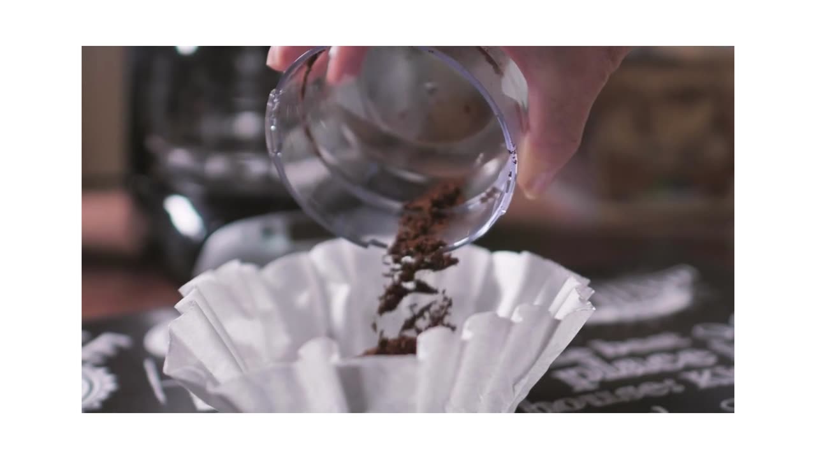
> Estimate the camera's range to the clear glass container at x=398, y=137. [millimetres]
452 mm.
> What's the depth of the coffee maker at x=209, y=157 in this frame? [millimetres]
668 mm.
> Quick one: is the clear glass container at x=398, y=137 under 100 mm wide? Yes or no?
Yes.
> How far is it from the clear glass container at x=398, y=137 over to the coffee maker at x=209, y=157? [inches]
9.5 in.
